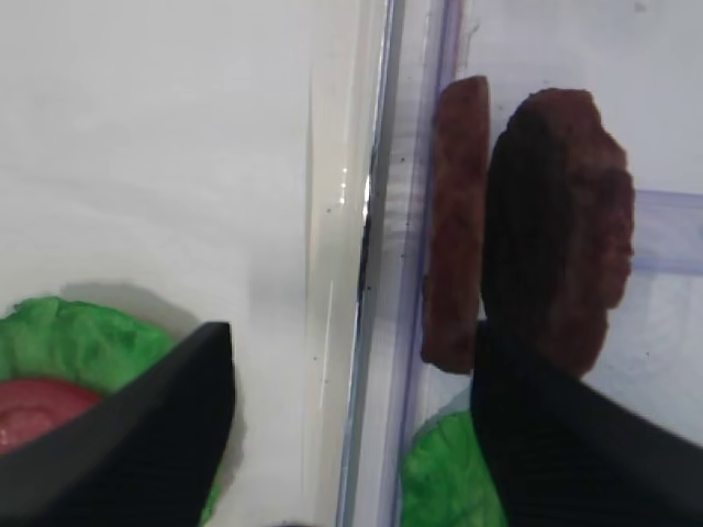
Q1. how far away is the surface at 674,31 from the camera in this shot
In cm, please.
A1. About 21.5 cm

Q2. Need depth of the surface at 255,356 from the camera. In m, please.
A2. About 0.229 m

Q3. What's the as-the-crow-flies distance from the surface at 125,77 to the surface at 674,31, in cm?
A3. About 21.8 cm

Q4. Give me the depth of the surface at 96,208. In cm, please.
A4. About 21.9 cm

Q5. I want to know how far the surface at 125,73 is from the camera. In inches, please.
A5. About 8.3 in

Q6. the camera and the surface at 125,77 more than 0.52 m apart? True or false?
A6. False

